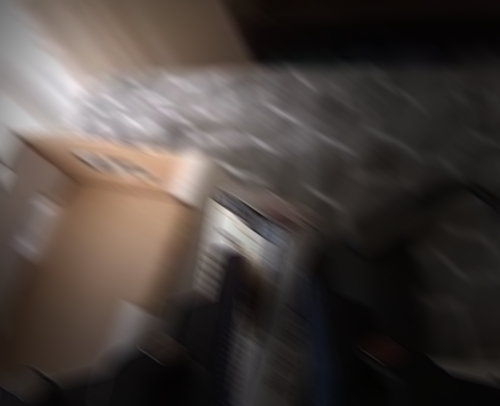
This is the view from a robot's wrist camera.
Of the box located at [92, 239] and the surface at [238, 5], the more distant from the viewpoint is the surface at [238, 5].
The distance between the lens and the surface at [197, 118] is 0.320 m.
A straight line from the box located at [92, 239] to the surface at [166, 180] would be 0.085 m long.
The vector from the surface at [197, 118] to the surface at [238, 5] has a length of 0.412 m.
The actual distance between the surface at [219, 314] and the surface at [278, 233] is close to 0.026 m.
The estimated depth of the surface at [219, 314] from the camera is 0.092 m.
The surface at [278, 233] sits 0.107 m from the camera.
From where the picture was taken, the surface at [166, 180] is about 0.264 m away.
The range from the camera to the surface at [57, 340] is 0.277 m.
